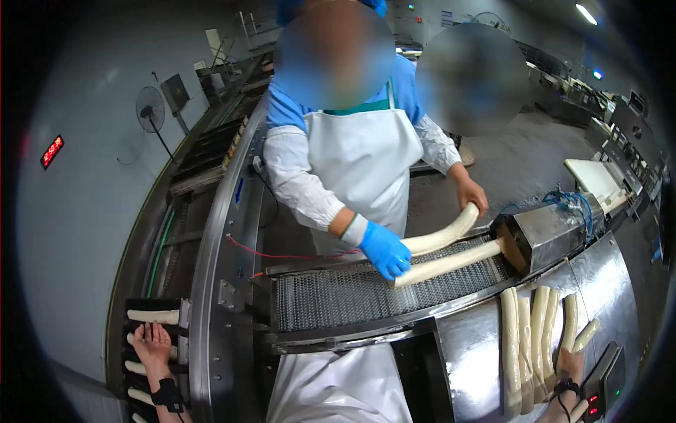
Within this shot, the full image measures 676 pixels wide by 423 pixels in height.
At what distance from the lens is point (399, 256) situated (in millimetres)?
452

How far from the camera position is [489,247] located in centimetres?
53.1

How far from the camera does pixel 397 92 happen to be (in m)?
0.455

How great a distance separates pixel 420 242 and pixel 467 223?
144 mm

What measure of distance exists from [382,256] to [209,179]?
2.571 feet

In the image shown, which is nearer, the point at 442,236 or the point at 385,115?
the point at 385,115

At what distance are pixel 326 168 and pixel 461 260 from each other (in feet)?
1.449

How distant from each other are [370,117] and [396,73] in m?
0.148

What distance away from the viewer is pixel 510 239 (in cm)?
50.7

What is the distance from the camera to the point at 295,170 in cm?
44.3

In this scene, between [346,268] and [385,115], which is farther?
[346,268]

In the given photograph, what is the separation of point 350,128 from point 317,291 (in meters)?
0.411

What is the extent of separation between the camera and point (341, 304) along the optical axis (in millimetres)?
521

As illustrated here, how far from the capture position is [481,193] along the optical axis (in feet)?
1.715

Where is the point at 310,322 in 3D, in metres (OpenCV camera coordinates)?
(-0.091, 0.259, 0.500)

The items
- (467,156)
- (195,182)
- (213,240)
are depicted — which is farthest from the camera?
(467,156)

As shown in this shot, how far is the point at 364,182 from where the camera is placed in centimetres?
53.4

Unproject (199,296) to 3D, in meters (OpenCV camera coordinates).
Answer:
(-0.437, 0.228, 0.509)

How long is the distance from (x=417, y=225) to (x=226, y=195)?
1.294m

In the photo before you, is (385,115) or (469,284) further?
(469,284)

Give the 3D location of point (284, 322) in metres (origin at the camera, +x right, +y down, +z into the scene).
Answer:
(-0.161, 0.265, 0.502)

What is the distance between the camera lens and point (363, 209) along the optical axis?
1.945 ft

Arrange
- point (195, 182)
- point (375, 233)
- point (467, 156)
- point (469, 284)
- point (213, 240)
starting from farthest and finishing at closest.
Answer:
point (467, 156), point (195, 182), point (213, 240), point (469, 284), point (375, 233)
